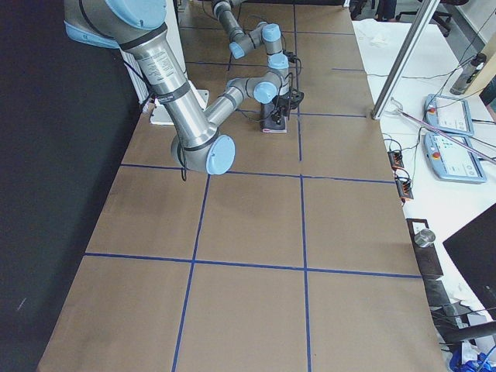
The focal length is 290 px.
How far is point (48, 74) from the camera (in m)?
0.882
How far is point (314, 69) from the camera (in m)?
1.685
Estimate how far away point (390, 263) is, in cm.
101.7
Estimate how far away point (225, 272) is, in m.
1.001
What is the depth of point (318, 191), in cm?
119.3
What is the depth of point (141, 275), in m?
0.992
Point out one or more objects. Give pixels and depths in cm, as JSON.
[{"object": "black monitor", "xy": [473, 248], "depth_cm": 87.9}, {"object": "aluminium frame post", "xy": [425, 12], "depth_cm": 101.5}, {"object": "dark water bottle", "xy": [478, 60], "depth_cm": 157.0}, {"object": "metal cup", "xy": [424, 238], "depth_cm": 107.8}]
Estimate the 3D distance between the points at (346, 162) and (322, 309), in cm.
64.7
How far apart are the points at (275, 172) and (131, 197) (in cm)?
61.3
